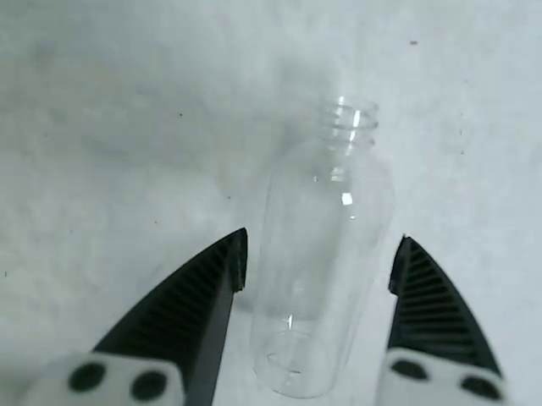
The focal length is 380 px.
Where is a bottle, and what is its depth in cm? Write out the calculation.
Position in the image: (330, 194)
Edges: (261, 238), (373, 255)
Span in pixels = sqrt((373 - 261)^2 + (255 - 238)^2) = 113 px
Real span: about 4.9 cm
Distance = focal length * real span / span in pixels = 380 * 4.9 / 113 = 16.5 cm
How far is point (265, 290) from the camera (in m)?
0.18
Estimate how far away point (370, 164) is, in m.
0.15
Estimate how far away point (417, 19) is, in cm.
12.6
